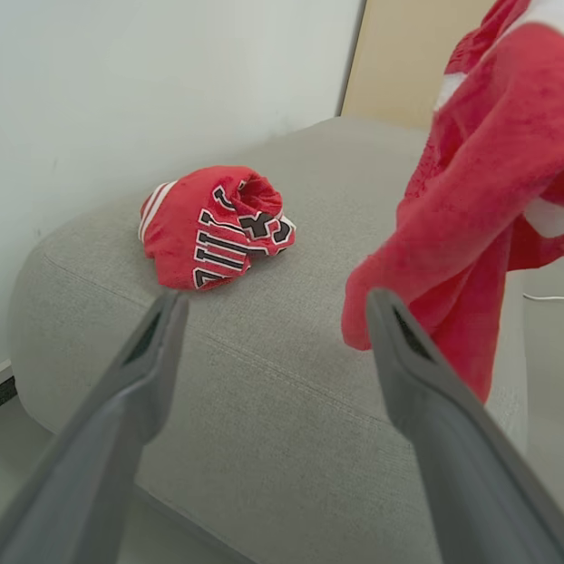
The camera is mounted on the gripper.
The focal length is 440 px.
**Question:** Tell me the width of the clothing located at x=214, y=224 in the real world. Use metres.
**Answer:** To fit around the clothing located at x=214, y=224, the fingers should spread 0.148 m.

